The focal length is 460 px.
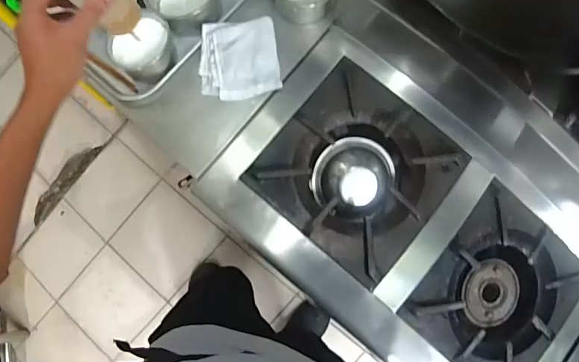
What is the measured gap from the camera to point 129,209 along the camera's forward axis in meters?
1.530

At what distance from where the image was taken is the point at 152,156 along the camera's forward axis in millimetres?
1552

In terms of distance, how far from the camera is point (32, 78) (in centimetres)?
39.3

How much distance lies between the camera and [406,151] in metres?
0.811

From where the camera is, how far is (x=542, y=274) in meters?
0.759

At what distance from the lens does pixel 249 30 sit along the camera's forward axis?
80.3 centimetres

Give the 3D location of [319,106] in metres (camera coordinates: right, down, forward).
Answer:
(0.055, -0.131, 0.819)

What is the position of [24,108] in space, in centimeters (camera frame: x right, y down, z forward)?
(-25.4, -6.8, 38.7)

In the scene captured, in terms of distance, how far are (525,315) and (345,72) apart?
23.48 inches

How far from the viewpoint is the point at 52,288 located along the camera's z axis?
149.2cm

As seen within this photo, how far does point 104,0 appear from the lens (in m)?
0.415

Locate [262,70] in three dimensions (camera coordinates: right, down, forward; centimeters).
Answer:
(-4.6, -19.5, 79.9)

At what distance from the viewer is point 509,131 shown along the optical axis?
0.797 m

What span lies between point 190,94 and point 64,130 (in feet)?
3.243
